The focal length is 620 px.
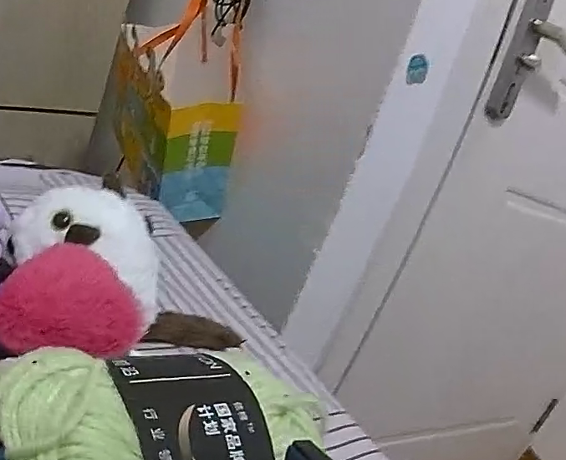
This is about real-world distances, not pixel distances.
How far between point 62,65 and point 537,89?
822 mm

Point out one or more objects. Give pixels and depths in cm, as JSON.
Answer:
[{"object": "green yarn ball", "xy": [89, 459], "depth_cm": 13.3}, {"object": "plush toys", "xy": [89, 267], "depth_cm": 26.2}]

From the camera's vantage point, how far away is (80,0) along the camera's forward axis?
1.053 meters

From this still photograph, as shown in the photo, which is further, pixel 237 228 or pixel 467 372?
pixel 467 372

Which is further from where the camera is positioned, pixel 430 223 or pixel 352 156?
pixel 430 223

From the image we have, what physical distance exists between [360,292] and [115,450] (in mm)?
699

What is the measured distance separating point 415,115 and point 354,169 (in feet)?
0.327

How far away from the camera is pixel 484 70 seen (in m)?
0.746

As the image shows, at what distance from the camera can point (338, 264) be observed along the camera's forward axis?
77.9 centimetres

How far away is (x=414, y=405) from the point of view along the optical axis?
105.1 centimetres

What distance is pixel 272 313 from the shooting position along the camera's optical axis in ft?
2.657

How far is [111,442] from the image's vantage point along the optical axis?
139mm

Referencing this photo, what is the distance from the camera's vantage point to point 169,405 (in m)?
0.154

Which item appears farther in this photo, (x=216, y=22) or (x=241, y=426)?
(x=216, y=22)

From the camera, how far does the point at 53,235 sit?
0.286m

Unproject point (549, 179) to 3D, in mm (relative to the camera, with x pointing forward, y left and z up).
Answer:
(926, -426, 88)

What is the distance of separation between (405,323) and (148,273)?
652 millimetres

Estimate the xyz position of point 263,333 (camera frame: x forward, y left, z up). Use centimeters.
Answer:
(39.8, 1.2, -6.6)
